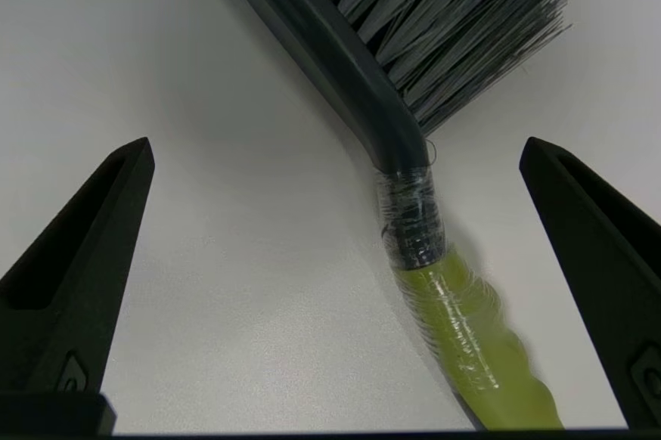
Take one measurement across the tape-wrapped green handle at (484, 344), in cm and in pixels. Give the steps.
Real size ≈ 2.6 cm
Edge pixels: (441, 368), (510, 331)
Size in pixels = √((510 − 441)² + (368 − 331)²) = 78 px
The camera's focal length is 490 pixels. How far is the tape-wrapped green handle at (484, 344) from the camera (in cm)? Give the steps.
Depth = focal length × real size ÷ size in pixels = 490 × 2.6 ÷ 78 = 16.3 cm
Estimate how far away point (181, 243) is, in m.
0.17
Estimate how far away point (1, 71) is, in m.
0.17
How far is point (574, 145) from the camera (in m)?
0.18
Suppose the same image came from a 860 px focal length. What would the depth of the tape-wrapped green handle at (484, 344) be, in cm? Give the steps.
Depth = focal length × real size ÷ size in pixels = 860 × 2.6 ÷ 78 = 28.7 cm
